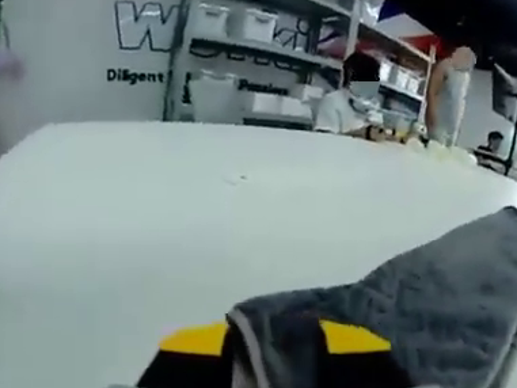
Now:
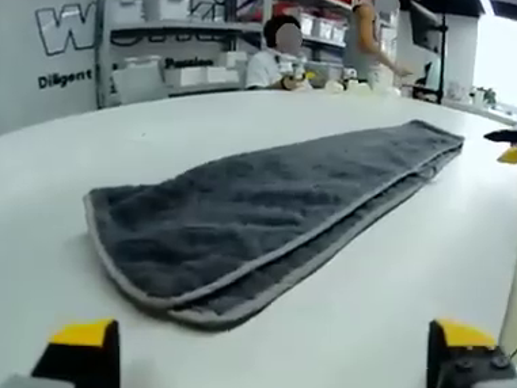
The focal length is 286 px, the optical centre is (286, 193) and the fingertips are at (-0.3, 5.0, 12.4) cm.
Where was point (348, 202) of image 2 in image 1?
[509, 330]
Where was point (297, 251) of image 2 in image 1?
out of view
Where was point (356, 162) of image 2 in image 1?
[493, 269]
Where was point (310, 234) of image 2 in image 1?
[490, 376]
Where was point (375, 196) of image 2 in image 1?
out of view
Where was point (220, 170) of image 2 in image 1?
[394, 282]
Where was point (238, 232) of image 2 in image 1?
[442, 382]
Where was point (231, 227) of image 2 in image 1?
[433, 374]
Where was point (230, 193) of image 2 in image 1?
[410, 317]
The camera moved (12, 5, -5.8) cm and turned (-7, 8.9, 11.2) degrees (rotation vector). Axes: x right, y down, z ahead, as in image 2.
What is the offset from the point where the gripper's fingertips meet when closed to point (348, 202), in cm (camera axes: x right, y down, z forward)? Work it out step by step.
Match in image 1: (509, 330)
Lens distortion: too large to triangulate
Depth by eye ≈ 26.3 cm
Right of the camera = (x − centre x) × depth / focal length = (348 − 286) × 26.3 / 286 = 5.7 cm
Down from the camera = (y − centre y) × depth / focal length = (202 − 193) × 26.3 / 286 = 0.8 cm
From the fingertips = (right, down, depth) − fingertips = (5.7, 0.8, 26.3) − (-0.3, 5.0, 12.4) = (6.0, -4.2, 13.9) cm
Is that point where the fingertips would close? no
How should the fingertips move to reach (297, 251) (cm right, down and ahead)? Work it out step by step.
Match in image 1: out of view, so can't triangulate
Depth by eye ≈ 20.3 cm
Right of the camera = (x − centre x) × depth / focal length = (297 − 286) × 20.3 / 286 = 0.8 cm
Down from the camera = (y − centre y) × depth / focal length = (251 − 193) × 20.3 / 286 = 4.1 cm
From the fingertips = (right, down, depth) − fingertips = (0.8, 4.1, 20.3) − (-0.3, 5.0, 12.4) = (1.1, -0.9, 7.9) cm
Is that point where the fingertips would close? no
